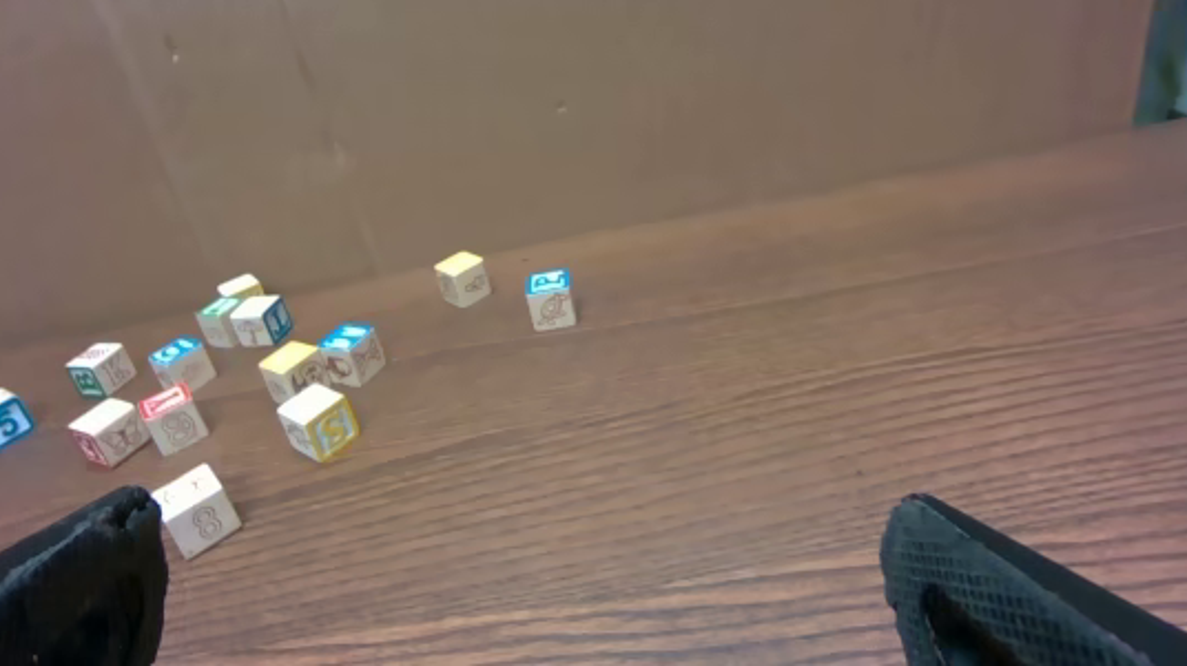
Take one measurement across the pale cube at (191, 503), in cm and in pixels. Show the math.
Real size ≈ 3.9 cm
Opposite edges: (177, 477), (214, 543)
Size in the image = √((214 − 177)² + (543 − 477)²) = 76 px
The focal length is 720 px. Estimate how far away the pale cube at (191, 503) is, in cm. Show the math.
Distance from the camera = focal length × real size ÷ size in the image = 720 × 3.9 ÷ 76 = 36.9 cm
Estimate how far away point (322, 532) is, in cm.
36.4
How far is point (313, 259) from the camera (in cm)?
64.6
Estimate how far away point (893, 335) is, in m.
0.408
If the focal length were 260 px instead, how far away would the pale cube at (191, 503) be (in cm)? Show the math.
Distance from the camera = focal length × real size ÷ size in the image = 260 × 3.9 ÷ 76 = 13.3 cm
